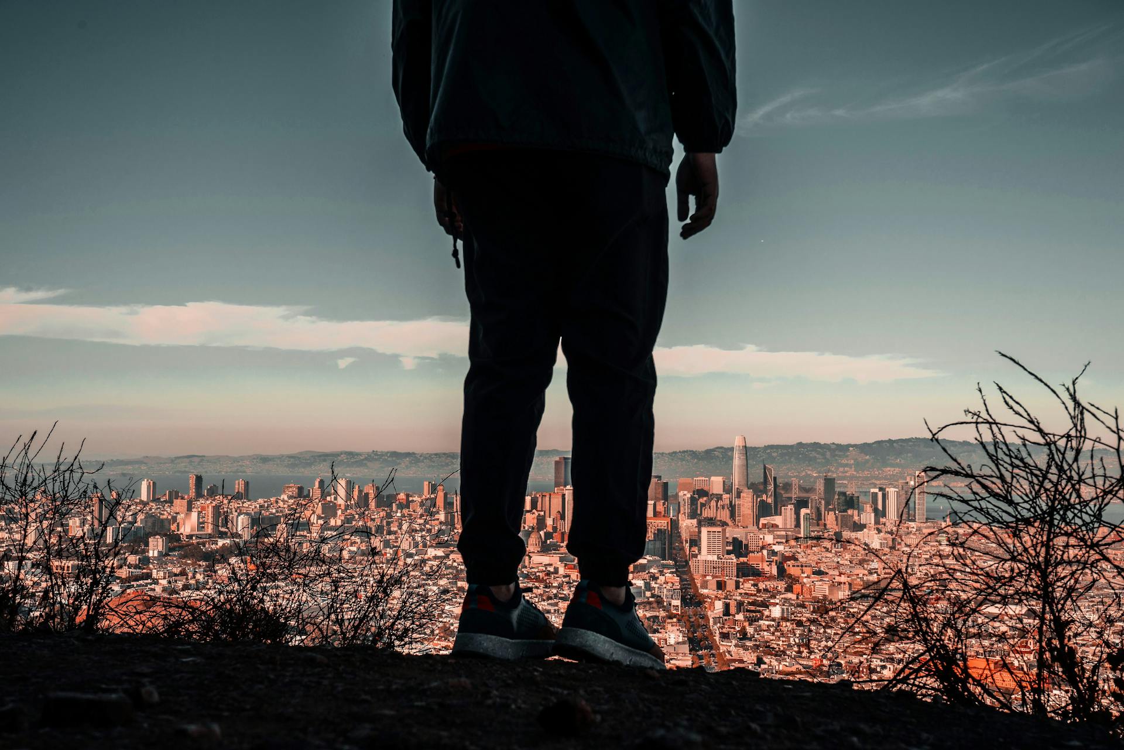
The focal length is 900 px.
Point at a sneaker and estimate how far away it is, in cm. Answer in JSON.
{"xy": [606, 631], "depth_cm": 164.1}
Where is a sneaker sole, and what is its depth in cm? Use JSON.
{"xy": [602, 649], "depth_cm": 162.2}
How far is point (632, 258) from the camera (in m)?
1.65
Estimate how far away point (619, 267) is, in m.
1.65
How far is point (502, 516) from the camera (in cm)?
168.3
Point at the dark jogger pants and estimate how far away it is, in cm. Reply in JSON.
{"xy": [600, 321], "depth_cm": 166.2}
